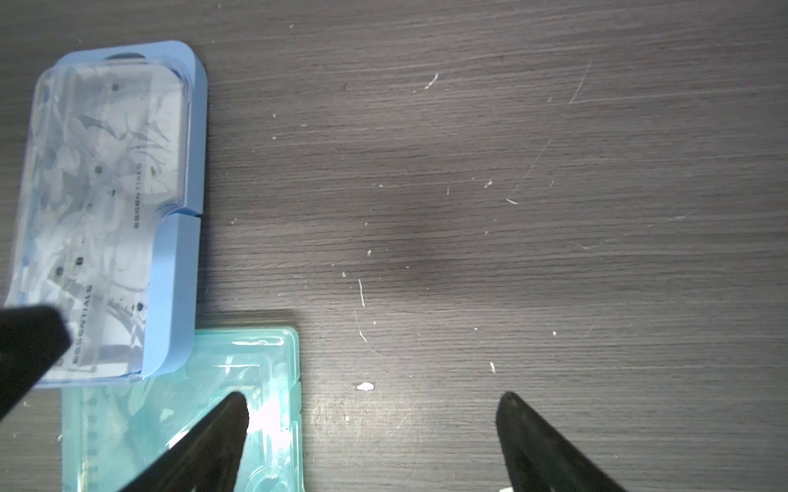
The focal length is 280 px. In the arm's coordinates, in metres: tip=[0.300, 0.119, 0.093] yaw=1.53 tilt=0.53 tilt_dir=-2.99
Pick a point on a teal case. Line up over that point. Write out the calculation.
Teal case: at (124, 422)
Where the gripper would land: (395, 340)
Offset right in the image ≈ -0.189 m
Offset up in the image ≈ -0.059 m
Image right, in the arm's axes = (cos(yaw), sin(yaw)) = (cos(1.53), sin(1.53)) = (0.041, 0.999)
Image up, in the arm's axes = (-sin(yaw), cos(yaw)) = (-0.999, 0.041)
Move = offset right * image right + offset up * image up = -0.189 * (0.041, 0.999) + (-0.059) * (-0.999, 0.041) = (0.051, -0.191) m
Goal = tip + move = (0.300, 0.119) + (0.051, -0.191) = (0.351, -0.072) m
Length of the move = sqrt(0.051^2 + (-0.191)^2) = 0.198 m
Lined up already (within 0.02 m)? 0.198 >= 0.02, so no
